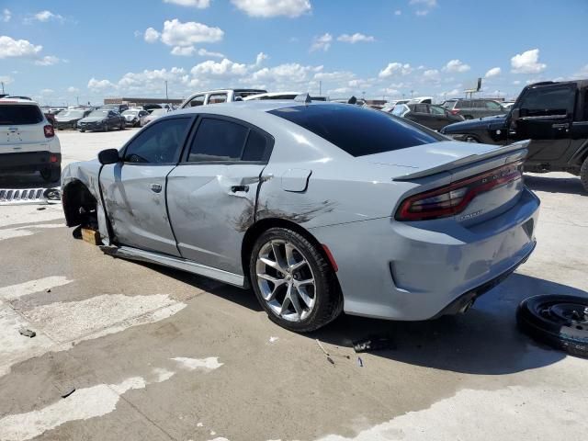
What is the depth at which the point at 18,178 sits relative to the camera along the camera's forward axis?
36.5 feet

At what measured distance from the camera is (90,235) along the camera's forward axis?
5500mm

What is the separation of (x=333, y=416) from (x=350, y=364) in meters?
0.53

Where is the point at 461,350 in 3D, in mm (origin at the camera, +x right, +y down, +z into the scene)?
(1088, 844, 3135)

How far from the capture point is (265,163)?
11.0 ft

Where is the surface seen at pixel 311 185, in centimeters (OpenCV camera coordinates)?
(11, -22, 301)

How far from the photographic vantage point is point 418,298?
2.74 metres

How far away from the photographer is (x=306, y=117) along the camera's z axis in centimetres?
360

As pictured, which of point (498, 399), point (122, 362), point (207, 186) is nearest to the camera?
point (498, 399)

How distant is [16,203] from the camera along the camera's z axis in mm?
8242

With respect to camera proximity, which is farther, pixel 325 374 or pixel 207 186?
pixel 207 186

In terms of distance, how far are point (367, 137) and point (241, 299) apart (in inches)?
66.4

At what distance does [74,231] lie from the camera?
5992 mm

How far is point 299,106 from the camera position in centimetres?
393

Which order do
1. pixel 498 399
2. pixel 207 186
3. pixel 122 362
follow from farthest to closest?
pixel 207 186 > pixel 122 362 > pixel 498 399

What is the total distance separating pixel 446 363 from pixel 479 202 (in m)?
1.01

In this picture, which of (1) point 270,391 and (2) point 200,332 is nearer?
(1) point 270,391

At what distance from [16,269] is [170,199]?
2.11 m

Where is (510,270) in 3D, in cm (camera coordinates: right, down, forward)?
(139, 32, 309)

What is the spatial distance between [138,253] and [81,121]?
3122 centimetres

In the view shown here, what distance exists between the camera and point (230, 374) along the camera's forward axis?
2.92 m

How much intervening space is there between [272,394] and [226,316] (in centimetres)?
110
